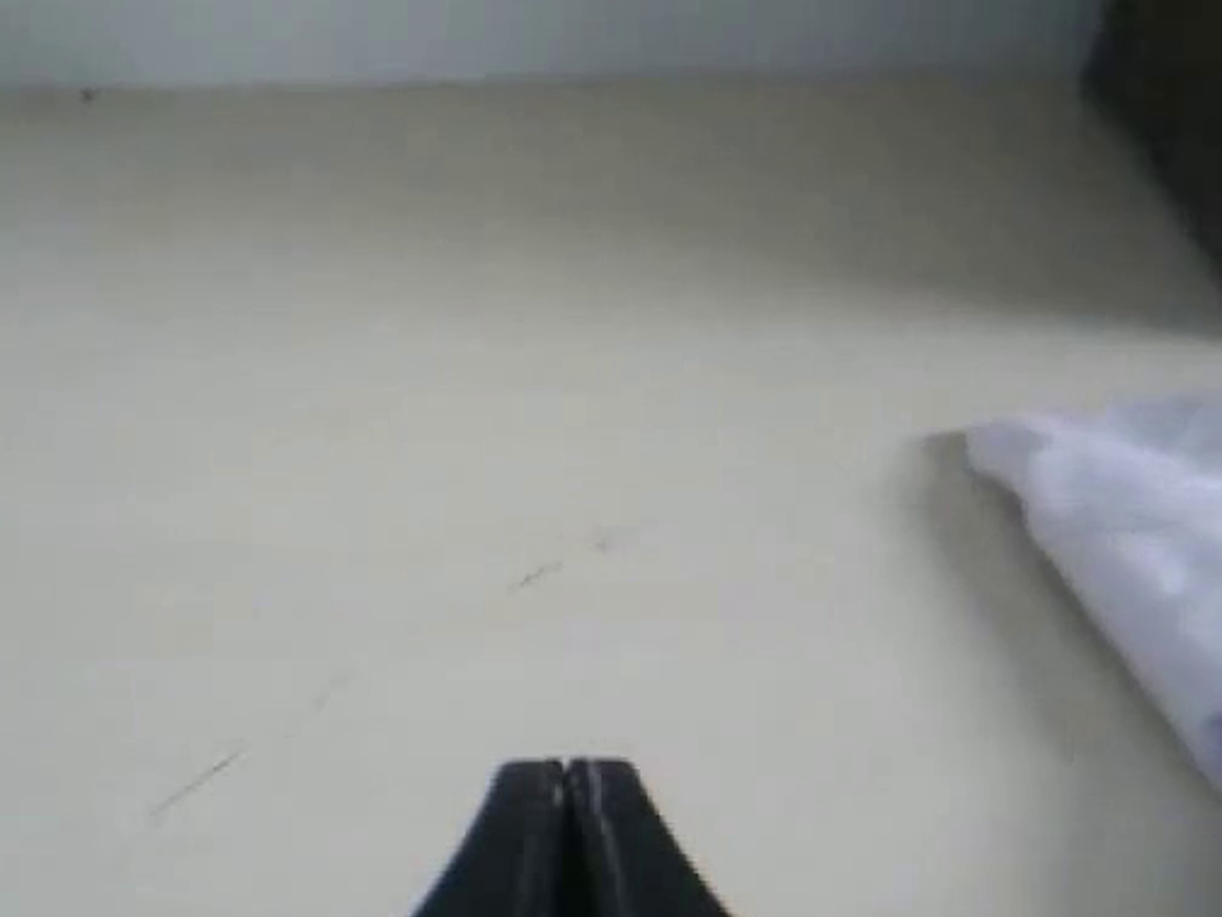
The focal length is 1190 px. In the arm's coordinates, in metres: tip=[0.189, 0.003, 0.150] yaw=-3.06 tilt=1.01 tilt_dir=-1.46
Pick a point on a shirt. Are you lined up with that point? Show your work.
Shirt: at (1194, 556)
Spot straight below the gripper: below the image
Error right in the image: about 0.165 m
Error up in the image: about 0.149 m
Image right, in the arm's axes = (cos(yaw), sin(yaw)) = (cos(-3.06), sin(-3.06)) = (-0.997, -0.082)
Image up, in the arm's axes = (-sin(yaw), cos(yaw)) = (0.082, -0.997)
Move = error right * image right + error up * image up = 0.165 * (-0.997, -0.082) + 0.149 * (0.082, -0.997) = (-0.152, -0.162) m
Target = tip + move = (0.189, 0.003) + (-0.152, -0.162) = (0.037, -0.159) m
Distance to move = sqrt((-0.152)^2 + (-0.162)^2) = 0.222 m
Lined up (within 0.02 m)? 0.222 >= 0.02, so no
